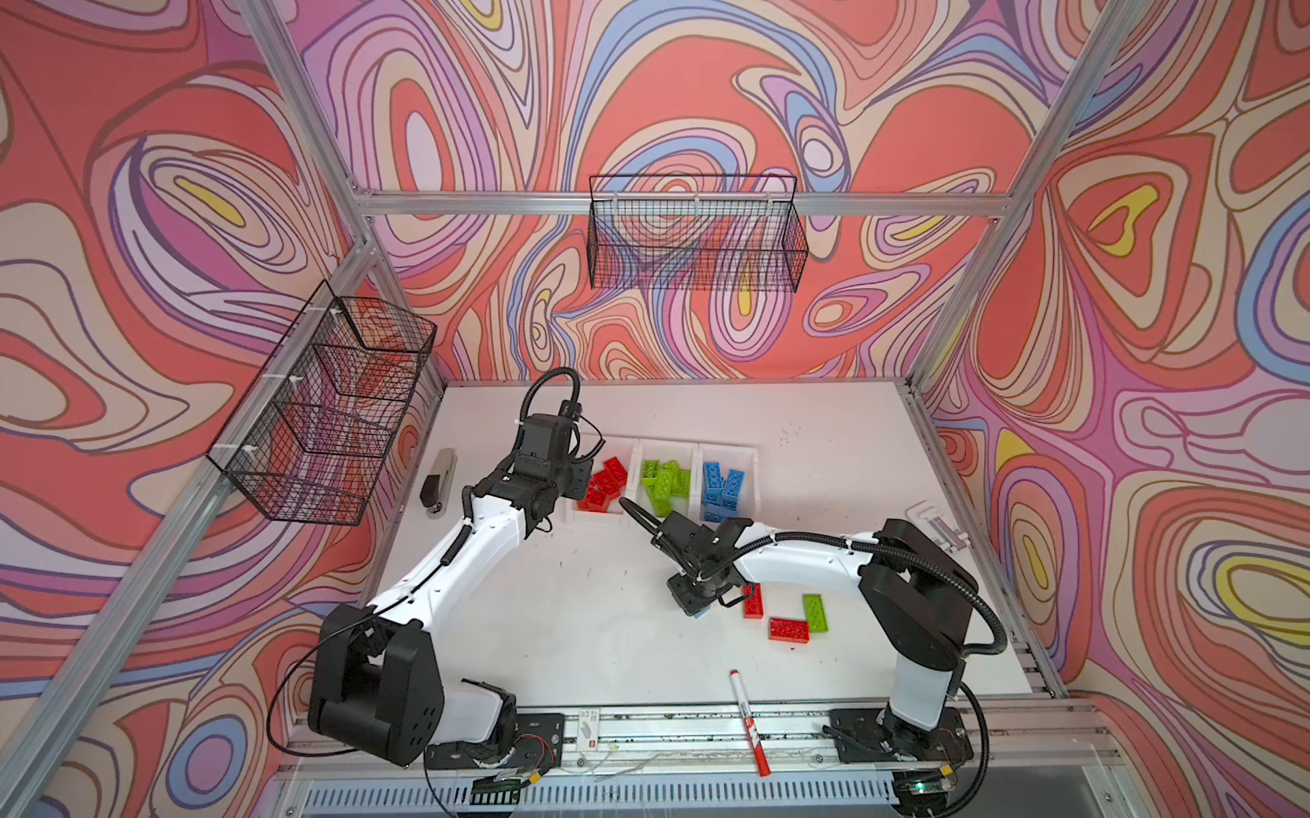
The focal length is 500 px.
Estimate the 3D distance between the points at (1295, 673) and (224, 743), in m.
1.240
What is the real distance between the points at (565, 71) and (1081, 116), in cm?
83.3
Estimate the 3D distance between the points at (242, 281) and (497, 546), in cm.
54.7
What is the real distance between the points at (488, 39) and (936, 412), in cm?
117.5
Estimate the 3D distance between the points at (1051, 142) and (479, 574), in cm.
110.3
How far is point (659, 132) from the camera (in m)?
0.863
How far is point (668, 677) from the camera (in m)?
0.804
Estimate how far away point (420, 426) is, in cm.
119.7
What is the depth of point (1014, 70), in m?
0.799
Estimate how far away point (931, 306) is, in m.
1.131
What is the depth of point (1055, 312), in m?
0.840
